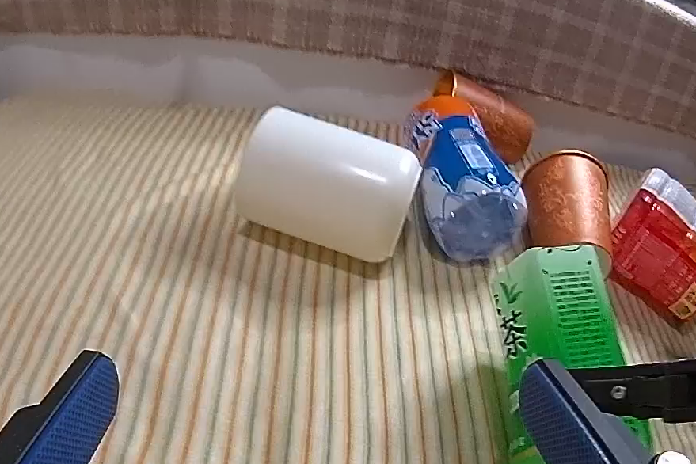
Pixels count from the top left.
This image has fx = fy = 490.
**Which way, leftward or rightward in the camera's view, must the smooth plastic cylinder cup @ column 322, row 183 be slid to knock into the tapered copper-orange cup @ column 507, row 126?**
rightward

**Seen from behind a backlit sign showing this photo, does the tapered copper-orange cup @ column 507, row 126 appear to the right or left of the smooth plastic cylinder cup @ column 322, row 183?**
left

